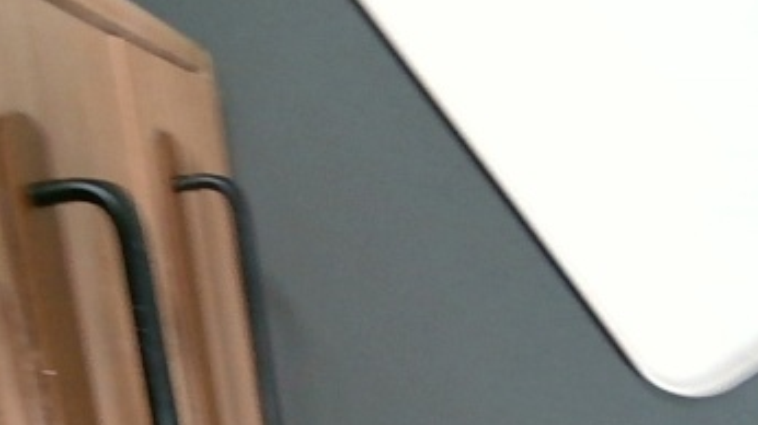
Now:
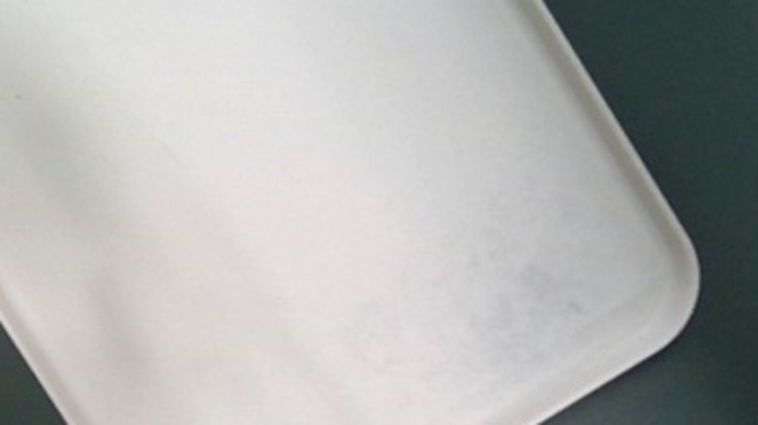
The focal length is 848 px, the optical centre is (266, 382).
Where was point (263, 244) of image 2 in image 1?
[721, 105]
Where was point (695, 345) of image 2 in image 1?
out of view
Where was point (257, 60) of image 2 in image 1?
out of view
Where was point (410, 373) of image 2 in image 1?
out of view
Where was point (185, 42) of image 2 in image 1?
out of view
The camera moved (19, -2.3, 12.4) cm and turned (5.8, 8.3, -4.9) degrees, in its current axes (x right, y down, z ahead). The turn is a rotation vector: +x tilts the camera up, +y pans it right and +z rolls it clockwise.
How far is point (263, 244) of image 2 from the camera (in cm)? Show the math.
In image 1: (721, 105)
Lens distortion: small
Corrected for the turn = (721, 105) rotated by (-5.8, -8.3, 4.9) degrees = (581, 243)
Disparity in x = 581 - 263 = 318 px
Pixels from centre = 581 - 266 = 315 px
Depth = (focal length * move right - pixels from centre * move ahead) / disparity = (848 * 19 - 315 * 12.4) / 318 = (16112 - 3906) / 318 = 12206 / 318 = 38.4 cm
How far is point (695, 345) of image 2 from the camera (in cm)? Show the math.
In image 1: out of view, so can't triangulate
Depth ~ 36.9 cm
